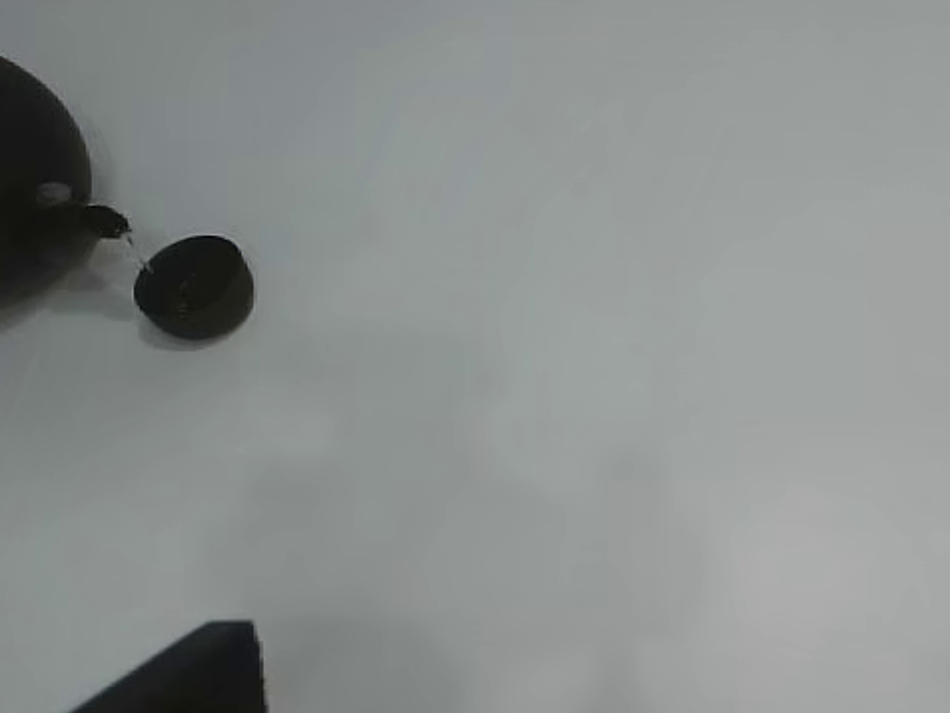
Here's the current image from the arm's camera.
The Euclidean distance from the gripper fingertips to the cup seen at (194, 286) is thirty-six centimetres.
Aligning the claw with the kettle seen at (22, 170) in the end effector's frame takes twenty-three centimetres to the left and two centimetres up.
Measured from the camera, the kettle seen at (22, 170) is forty-one centimetres away.
